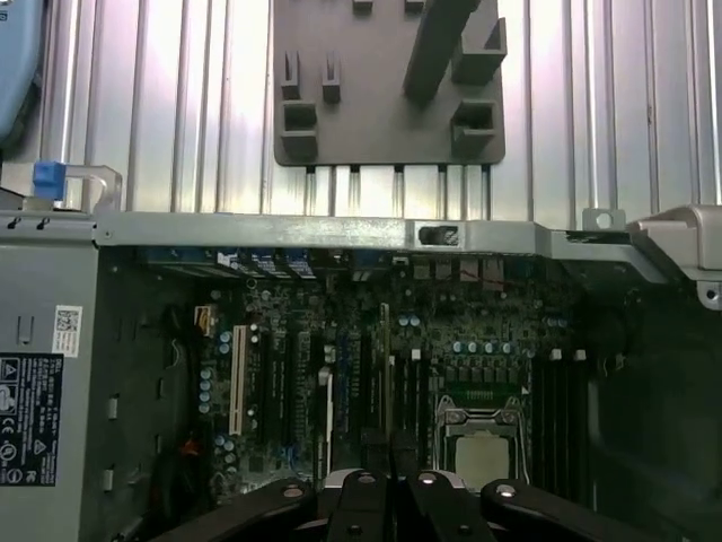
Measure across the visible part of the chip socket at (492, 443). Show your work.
Real span: about 7.6 cm
Opposite edges: (436, 443), (527, 444)
Span in pixels = sqrt((527 - 436)^2 + (444 - 443)^2) = 91 px
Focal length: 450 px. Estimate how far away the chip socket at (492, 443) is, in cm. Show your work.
Depth = focal length * real span / span in pixels = 450 * 7.6 / 91 = 37.6 cm
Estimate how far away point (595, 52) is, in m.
0.42
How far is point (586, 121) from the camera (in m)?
0.41
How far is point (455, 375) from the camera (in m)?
0.37
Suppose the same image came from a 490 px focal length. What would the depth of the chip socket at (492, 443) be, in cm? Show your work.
Depth = focal length * real span / span in pixels = 490 * 7.6 / 91 = 40.9 cm
